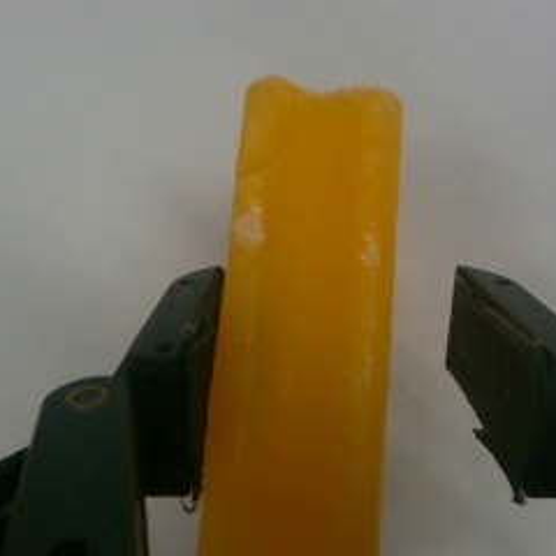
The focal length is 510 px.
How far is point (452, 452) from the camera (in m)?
0.141
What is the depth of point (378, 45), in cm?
16.1
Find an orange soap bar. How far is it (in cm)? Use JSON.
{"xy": [295, 445], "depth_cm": 7.1}
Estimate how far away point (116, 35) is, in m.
0.165
